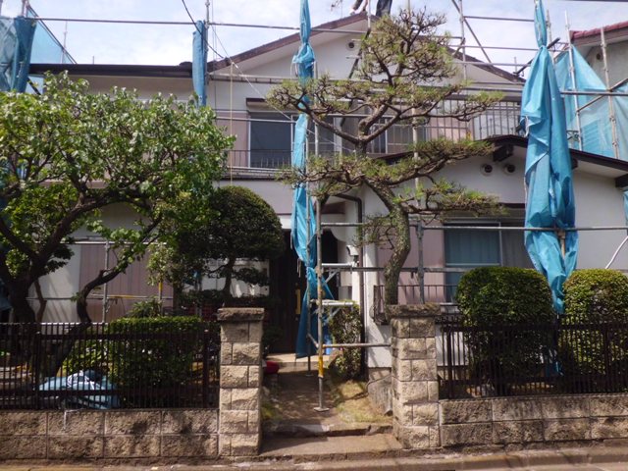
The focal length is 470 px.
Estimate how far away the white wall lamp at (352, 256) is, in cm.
641.2
